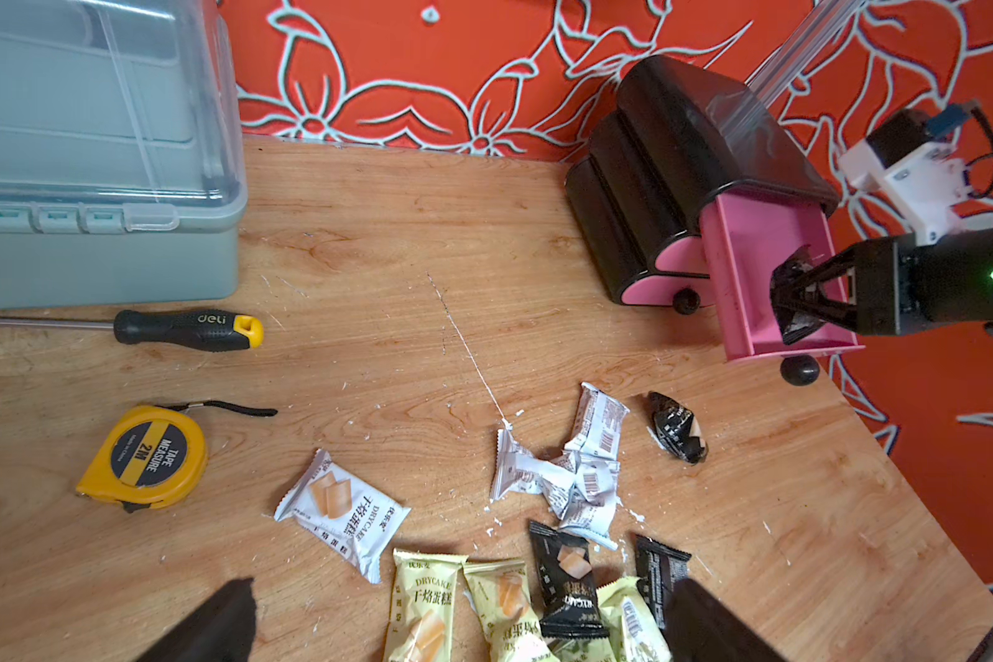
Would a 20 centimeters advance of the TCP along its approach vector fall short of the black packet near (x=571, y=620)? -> No.
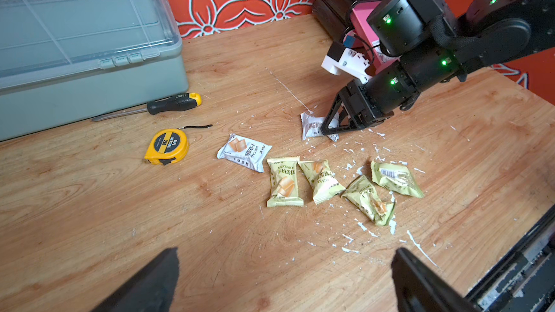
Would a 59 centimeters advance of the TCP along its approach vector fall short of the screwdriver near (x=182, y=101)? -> No.
